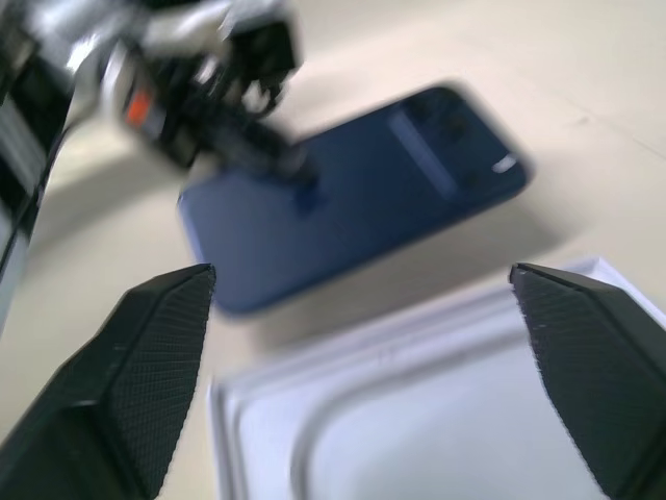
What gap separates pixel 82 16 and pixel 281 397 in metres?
0.212

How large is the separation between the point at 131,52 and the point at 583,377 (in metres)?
0.225

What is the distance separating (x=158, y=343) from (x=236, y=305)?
99mm

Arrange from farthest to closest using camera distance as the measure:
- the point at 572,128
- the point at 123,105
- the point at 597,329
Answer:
the point at 572,128, the point at 123,105, the point at 597,329

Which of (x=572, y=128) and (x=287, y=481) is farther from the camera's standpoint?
(x=572, y=128)

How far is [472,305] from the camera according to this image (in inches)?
7.30

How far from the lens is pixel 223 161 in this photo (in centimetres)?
21.2

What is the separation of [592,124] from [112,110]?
29.4cm

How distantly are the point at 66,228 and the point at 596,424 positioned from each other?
0.319 meters

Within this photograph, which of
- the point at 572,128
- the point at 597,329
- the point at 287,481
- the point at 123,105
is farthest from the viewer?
the point at 572,128

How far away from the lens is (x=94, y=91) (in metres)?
0.215

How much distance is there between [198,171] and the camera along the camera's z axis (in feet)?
0.772

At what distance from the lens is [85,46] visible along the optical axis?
206 mm

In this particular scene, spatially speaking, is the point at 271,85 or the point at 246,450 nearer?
the point at 246,450

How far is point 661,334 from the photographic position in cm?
6.5

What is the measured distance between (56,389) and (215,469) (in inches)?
4.53

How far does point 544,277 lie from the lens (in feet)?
0.288

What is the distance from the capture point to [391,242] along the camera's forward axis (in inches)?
6.83

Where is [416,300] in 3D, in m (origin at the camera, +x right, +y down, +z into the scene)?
(0.042, 0.024, 0.192)

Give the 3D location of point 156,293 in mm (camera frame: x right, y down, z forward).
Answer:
(-32, 8, 76)

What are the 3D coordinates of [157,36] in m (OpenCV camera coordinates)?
(-0.085, -0.107, 0.204)

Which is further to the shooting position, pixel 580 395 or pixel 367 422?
pixel 367 422

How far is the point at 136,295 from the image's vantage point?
76mm
